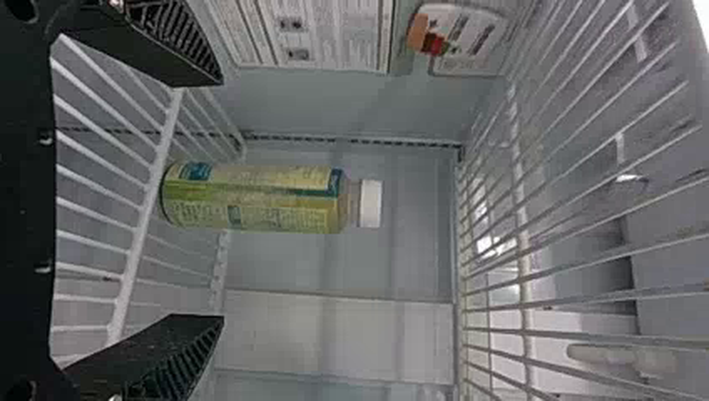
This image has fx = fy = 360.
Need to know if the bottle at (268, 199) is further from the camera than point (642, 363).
no
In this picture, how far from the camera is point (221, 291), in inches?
16.5 inches
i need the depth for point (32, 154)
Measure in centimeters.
7.4 centimeters
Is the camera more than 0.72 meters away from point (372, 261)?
no
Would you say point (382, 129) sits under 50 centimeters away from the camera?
yes
